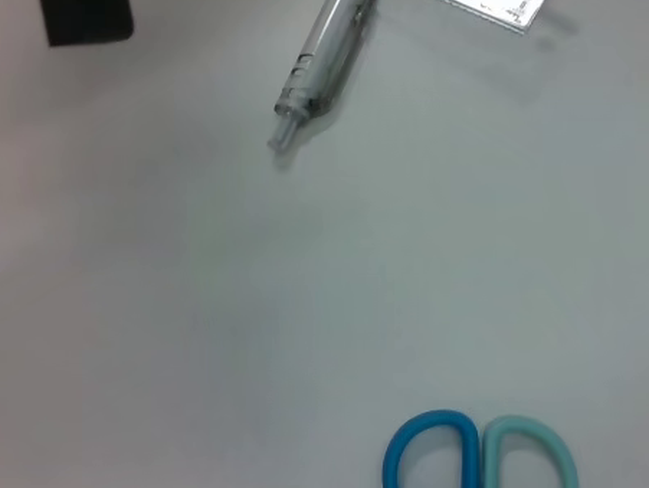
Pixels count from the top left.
Operator: what is distance of the spot at column 111, row 446 to the camera
(in cm) Leave out the unit.
Robot: 25.9
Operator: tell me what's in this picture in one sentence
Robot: a pale grey surface with a clear syringe-like tube, part of a black object and the corner of a silvery packet at the top, and a blue and a light teal loop that look like scissor handles at the bottom.
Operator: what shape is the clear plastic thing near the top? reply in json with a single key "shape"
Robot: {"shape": "cylinder"}
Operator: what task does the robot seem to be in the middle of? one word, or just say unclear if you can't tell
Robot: unclear
Operator: What is the true 3D distance from the spot seen at column 320, row 59 to the spot at column 209, row 451, in cm? Leave out the unit.
Robot: 12.3
